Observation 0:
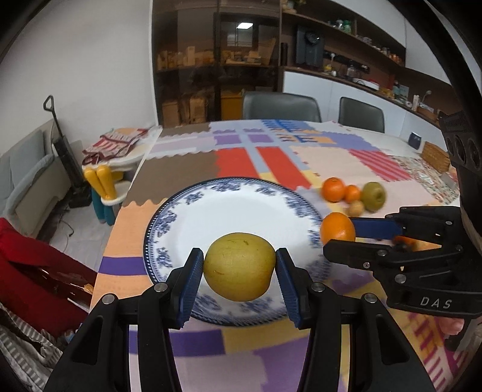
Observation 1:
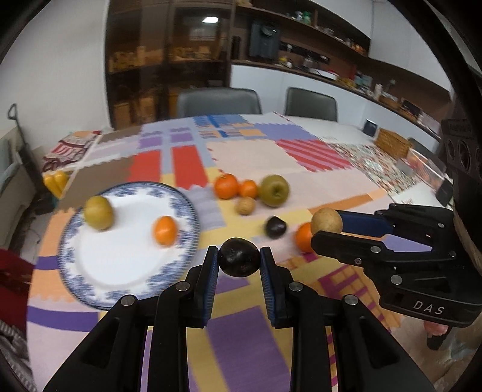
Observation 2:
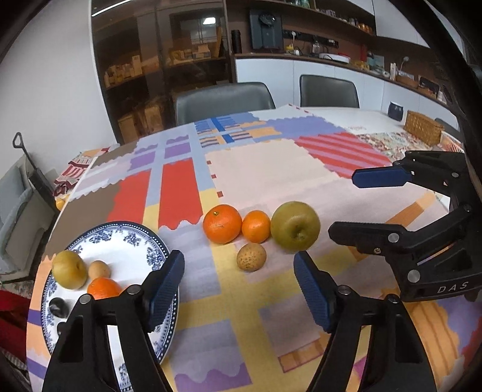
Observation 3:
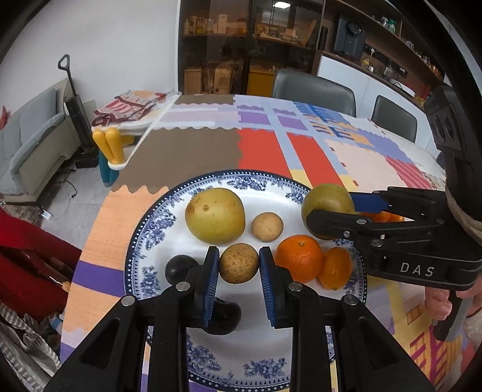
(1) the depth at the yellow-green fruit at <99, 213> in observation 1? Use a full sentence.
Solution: The camera depth at the yellow-green fruit at <99, 213> in observation 1 is 0.194 m.
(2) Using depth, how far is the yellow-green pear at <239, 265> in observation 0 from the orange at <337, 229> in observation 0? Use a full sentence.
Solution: The actual distance between the yellow-green pear at <239, 265> in observation 0 and the orange at <337, 229> in observation 0 is close to 0.084 m.
